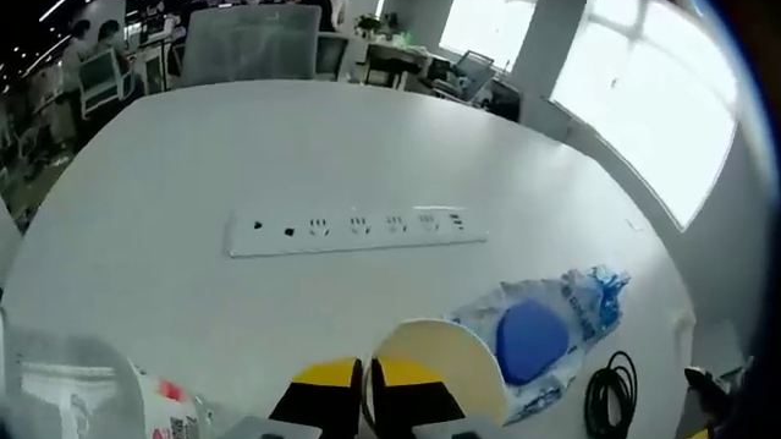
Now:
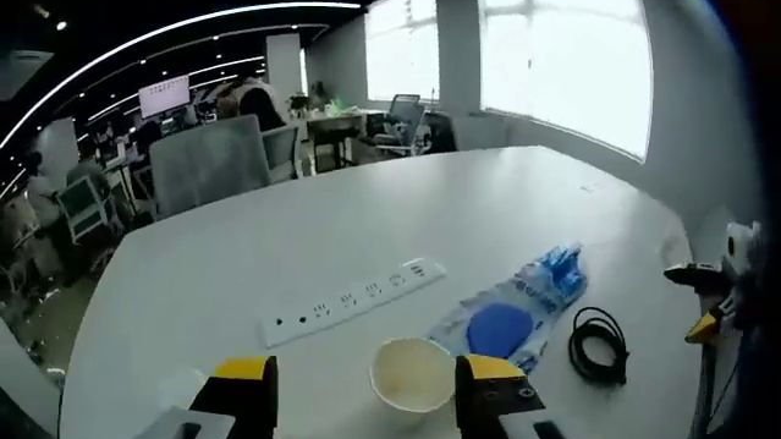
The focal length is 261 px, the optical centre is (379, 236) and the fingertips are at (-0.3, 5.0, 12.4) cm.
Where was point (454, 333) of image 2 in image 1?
[486, 322]
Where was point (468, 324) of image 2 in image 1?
[502, 316]
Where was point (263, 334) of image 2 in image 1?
[231, 235]
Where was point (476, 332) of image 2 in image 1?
[510, 331]
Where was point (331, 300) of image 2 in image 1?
[337, 218]
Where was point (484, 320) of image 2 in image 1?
[521, 320]
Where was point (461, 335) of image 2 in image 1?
[492, 328]
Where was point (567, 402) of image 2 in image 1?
out of view
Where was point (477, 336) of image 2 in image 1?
[510, 338]
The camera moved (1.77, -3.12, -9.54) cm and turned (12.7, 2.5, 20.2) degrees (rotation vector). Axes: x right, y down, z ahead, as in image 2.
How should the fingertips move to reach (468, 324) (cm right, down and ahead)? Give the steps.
Same point in image 1: (502, 316)
Lens distortion: significant, but it mostly cancels in the depth
With the camera's turn undone = (502, 316) rotated by (-12.7, -2.5, -20.2) degrees = (529, 331)
Shift in x = 529 - 468 = 61 px
Pixels from centre = 529 - 379 = 150 px
Depth = (focal length * move right - pixels from centre * move ahead) / shift = (261 * 1.77 - 150 * (-9.54)) / 61 = (461.97 - (-1431)) / 61 = 1892.97 / 61 = 31.0 cm
Right of the camera: about 11.6 cm
Down from the camera: about 11.3 cm
Offset = (right, down, depth) - fingertips = (11.6, 11.3, 31.0) - (-0.3, 5.0, 12.4) = (11.9, 6.3, 18.6) cm
Between the fingers? no
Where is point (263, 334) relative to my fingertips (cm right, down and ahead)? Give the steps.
Same point in image 1: (231, 235)
Lens distortion: too large to triangulate
Estimated depth: about 32.0 cm
Right of the camera: about -16.1 cm
Down from the camera: about 13.5 cm
Offset = (right, down, depth) - fingertips = (-16.1, 13.5, 32.0) - (-0.3, 5.0, 12.4) = (-15.8, 8.5, 19.6) cm
Between the fingers? no
